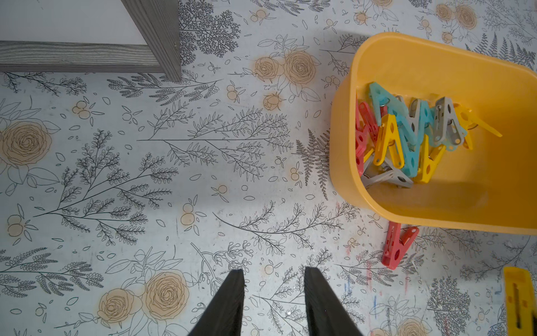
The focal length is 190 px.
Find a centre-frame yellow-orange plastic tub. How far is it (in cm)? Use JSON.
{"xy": [478, 194], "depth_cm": 23.9}
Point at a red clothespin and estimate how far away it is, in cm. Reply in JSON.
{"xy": [396, 246], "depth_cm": 20.2}
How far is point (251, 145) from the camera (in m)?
0.204
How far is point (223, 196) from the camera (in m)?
0.193
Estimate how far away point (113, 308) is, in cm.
16.4
